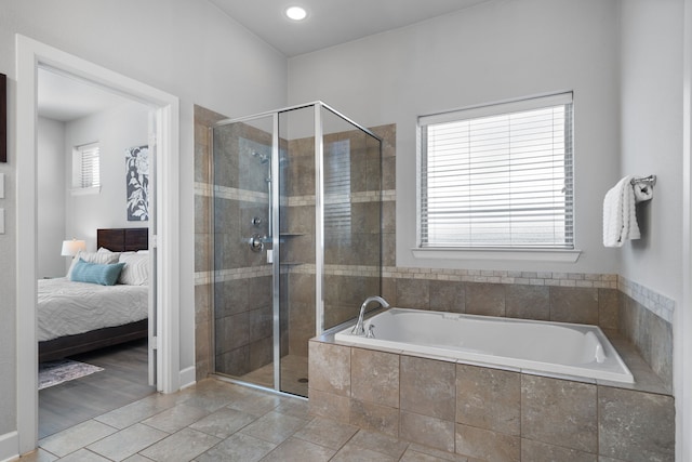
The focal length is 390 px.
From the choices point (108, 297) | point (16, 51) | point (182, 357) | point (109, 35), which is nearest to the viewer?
point (16, 51)

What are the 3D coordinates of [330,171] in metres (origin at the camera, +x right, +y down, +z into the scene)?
(-0.11, -0.42, 2.77)

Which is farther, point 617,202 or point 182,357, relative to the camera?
point 182,357

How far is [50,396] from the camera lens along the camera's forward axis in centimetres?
262

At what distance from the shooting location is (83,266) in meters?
4.43

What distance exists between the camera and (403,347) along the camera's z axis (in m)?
2.16

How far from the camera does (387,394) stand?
2.11 meters

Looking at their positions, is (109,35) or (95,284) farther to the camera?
(95,284)

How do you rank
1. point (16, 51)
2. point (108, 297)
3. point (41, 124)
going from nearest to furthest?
point (16, 51)
point (108, 297)
point (41, 124)

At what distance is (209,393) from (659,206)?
2755 millimetres

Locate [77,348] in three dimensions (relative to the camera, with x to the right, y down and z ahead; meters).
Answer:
(-2.34, 1.03, 3.43)

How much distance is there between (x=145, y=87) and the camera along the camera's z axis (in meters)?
2.46

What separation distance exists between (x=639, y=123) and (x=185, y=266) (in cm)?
287

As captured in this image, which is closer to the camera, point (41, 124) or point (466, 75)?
point (466, 75)

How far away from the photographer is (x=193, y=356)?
2.82 metres

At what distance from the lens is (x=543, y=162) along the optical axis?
280 cm

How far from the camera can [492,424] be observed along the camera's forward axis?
1.86 m

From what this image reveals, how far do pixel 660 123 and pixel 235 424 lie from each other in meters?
2.61

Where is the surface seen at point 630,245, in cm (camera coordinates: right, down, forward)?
(160, 8, 221)

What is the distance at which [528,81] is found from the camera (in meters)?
2.80

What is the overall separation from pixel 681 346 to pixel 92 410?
3044 mm

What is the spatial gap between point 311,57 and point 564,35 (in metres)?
2.10

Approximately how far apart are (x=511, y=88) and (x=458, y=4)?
2.50ft
